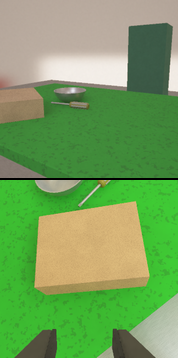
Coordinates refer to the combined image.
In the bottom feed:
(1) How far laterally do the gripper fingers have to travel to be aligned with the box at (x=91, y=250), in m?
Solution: Looks like 0.014 m to the right.
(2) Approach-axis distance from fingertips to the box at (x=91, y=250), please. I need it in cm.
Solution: I'd say 27.4 cm.
